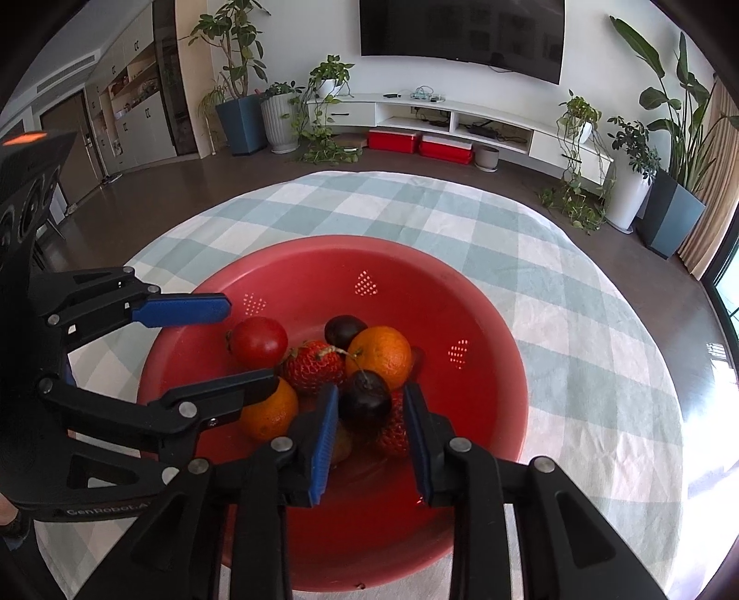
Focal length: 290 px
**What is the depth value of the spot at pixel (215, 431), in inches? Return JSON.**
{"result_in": 5}

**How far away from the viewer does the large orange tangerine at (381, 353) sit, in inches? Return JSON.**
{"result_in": 6}

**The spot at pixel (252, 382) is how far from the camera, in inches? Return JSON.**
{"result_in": 4}

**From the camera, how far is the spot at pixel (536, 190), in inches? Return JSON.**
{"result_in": 57}

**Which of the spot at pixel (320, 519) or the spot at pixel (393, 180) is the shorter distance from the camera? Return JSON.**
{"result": "spot at pixel (320, 519)"}

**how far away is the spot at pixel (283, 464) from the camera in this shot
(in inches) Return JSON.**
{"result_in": 3}

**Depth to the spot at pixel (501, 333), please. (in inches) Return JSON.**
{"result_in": 5}

